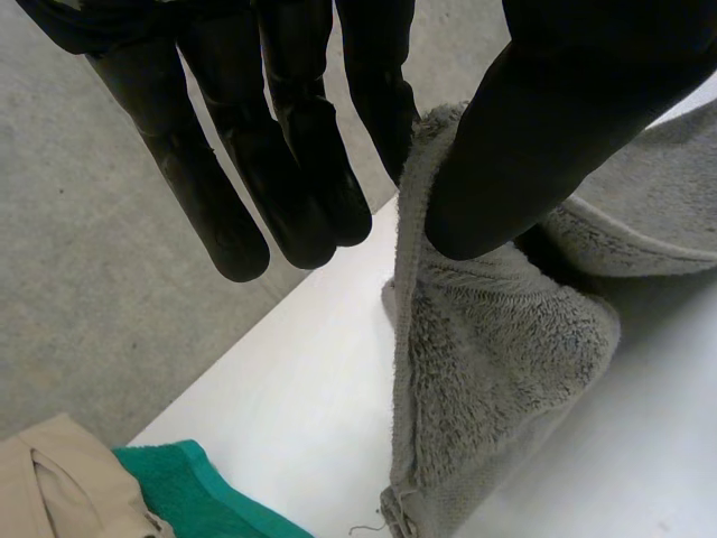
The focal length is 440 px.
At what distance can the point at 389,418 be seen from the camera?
35.3 cm

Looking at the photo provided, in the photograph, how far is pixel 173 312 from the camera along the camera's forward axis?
65.0 centimetres

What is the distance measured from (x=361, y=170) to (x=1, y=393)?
24.57 inches

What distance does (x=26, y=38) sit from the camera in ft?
1.786

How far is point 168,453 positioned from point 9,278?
0.349 metres

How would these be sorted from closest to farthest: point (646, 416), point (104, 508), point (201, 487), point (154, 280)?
point (646, 416) → point (104, 508) → point (201, 487) → point (154, 280)

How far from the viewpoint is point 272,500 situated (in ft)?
1.150

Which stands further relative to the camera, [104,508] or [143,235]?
[143,235]

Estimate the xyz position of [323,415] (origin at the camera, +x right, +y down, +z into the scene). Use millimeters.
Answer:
(-34, 131, 405)

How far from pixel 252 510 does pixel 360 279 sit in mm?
328

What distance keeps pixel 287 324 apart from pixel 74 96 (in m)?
0.413

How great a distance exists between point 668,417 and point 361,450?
0.673ft

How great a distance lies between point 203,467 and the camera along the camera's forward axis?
0.391 metres

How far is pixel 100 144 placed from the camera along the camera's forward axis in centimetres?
59.1

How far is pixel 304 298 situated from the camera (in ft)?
2.232

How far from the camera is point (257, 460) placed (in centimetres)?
40.7

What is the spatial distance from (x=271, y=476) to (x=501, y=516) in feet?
0.683

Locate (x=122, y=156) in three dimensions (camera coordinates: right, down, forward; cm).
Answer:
(-32.9, -16.2, 60.6)

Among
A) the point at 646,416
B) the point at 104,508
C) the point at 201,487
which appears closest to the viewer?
the point at 646,416

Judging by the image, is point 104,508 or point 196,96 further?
point 196,96

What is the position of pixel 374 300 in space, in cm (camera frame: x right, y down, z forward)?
(1.8, 3.4, 53.0)

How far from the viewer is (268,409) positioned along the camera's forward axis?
18.41 inches

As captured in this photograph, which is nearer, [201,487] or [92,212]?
[201,487]
